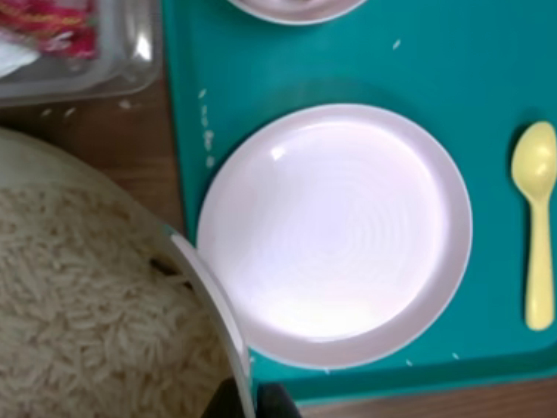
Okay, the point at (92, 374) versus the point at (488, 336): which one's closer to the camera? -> point at (92, 374)
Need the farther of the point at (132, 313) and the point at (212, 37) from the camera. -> point at (212, 37)
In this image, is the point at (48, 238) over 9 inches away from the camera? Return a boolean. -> false
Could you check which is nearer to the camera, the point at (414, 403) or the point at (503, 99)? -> point at (503, 99)
